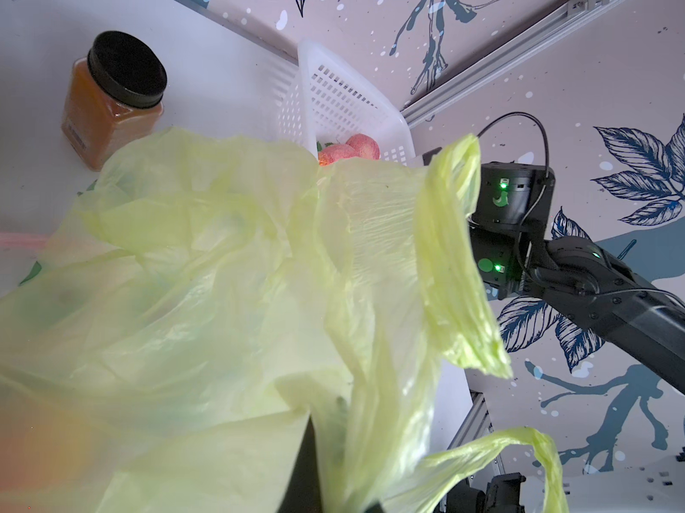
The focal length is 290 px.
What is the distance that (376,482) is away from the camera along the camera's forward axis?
7.1 cm

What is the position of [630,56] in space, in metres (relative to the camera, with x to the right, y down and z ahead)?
(0.537, -0.353, 0.568)

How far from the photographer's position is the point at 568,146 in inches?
24.98

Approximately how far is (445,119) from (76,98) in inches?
31.11

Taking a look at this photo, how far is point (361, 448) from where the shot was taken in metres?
0.078

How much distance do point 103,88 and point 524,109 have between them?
785mm

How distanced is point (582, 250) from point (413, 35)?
52.9cm

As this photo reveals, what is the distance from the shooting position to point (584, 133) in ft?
2.025

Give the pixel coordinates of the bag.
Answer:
[226, 287]

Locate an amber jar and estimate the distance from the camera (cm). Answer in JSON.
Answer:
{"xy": [114, 97], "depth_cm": 17.5}

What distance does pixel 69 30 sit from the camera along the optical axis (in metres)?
0.242

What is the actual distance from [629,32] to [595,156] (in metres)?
0.210

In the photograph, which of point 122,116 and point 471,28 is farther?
point 471,28

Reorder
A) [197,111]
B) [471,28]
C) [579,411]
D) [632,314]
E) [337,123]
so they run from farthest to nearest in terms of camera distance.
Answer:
1. [579,411]
2. [471,28]
3. [337,123]
4. [197,111]
5. [632,314]

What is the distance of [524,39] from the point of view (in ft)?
2.115

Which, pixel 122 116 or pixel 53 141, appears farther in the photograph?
pixel 53 141

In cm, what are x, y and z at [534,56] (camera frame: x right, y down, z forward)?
(42.1, -41.4, 65.5)

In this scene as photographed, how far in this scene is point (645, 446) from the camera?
61.1cm

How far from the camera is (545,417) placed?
2.331 ft
